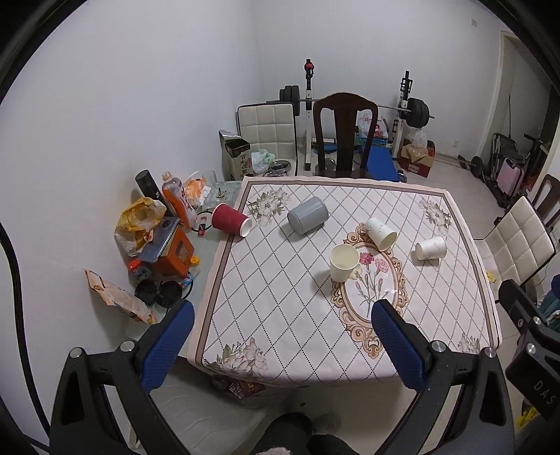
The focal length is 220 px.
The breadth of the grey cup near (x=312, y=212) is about 3.1 inches.
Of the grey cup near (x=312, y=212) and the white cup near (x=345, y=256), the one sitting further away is the grey cup.
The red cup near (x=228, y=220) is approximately 2.8 inches in width.
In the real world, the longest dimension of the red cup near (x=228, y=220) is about 5.0 inches.
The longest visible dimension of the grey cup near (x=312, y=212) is 4.7 inches.
